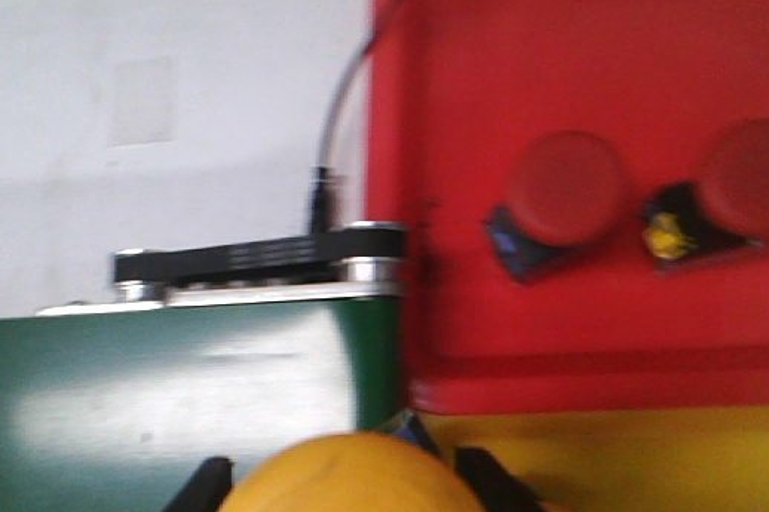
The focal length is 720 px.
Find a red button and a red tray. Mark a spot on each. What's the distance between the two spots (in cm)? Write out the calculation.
Red button: pixel (757, 180), depth ≈ 22.6 cm
Red tray: pixel (495, 61), depth ≈ 32.4 cm
Gap across the image ≈ 9.3 cm
Depth gap = 32.4 - 22.6 = 9.8 cm
Distance = √(gap across the image² + depth gap²) = √(9.3² + 9.8²) = 13.5 cm
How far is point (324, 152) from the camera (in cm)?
33.0
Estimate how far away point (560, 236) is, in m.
0.235
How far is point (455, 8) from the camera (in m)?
0.330
